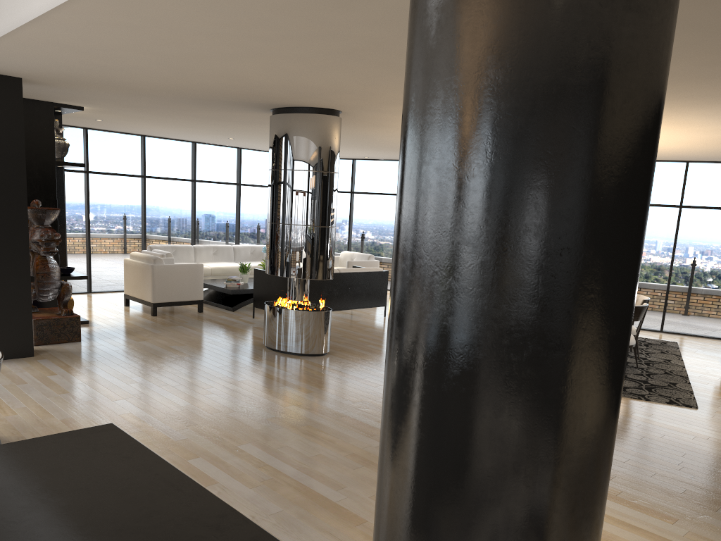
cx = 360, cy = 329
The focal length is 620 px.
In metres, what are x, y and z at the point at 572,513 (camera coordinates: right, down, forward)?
(0.75, 0.65, 2.20)

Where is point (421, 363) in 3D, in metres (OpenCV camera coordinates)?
(0.21, 0.12, 2.16)

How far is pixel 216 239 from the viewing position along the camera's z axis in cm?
1226

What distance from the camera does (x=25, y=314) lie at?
6.32m

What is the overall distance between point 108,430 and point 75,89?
5854 millimetres

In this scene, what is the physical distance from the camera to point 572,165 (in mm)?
1936

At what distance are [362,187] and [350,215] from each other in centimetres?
67

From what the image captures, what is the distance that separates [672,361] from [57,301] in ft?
25.9

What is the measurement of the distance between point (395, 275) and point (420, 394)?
437mm

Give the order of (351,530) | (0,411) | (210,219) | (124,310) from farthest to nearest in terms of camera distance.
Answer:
(210,219), (124,310), (0,411), (351,530)

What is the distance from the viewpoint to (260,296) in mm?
9090

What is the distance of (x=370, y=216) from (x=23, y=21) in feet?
31.9

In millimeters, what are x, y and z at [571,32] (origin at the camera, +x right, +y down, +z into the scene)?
(630, -888, 1858)

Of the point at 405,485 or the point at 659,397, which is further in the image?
the point at 659,397

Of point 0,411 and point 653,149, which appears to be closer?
point 653,149

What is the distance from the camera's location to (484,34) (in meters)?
1.90

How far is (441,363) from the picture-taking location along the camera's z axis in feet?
6.96

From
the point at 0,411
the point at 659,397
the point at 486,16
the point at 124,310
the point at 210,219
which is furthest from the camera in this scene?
the point at 210,219

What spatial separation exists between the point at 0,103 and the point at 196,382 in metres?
3.20

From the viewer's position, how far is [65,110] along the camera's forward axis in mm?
7834

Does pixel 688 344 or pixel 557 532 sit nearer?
pixel 557 532

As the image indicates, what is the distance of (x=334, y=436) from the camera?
473 centimetres

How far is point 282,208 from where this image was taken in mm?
6940
